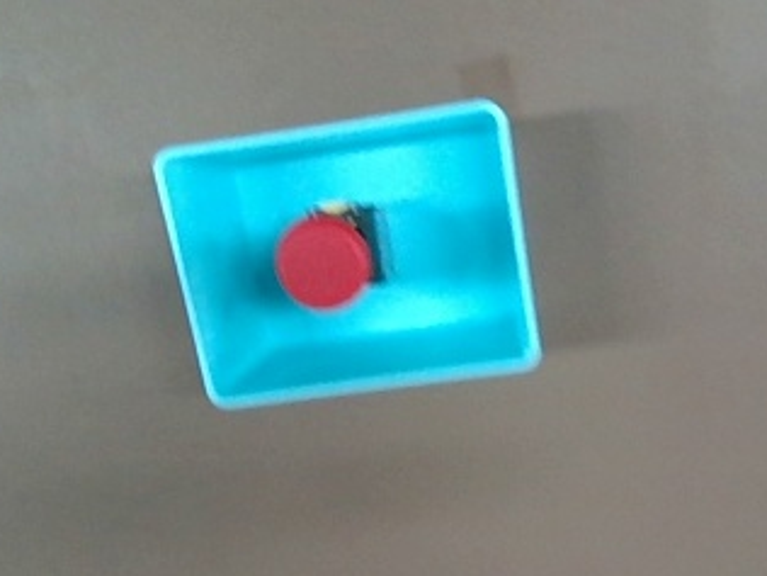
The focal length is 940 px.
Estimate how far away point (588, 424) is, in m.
0.476
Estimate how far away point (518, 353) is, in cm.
40.3
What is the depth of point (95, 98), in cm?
43.9
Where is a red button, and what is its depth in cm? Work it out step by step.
Location: (321, 253)
Edges: (290, 229), (357, 296)
Apparent span = sqrt((357 - 290)**2 + (296 - 229)**2) = 95 px
True span ~ 3.7 cm
Distance from the camera = focal length * true span / apparent span = 940 * 3.7 / 95 = 36.6 cm
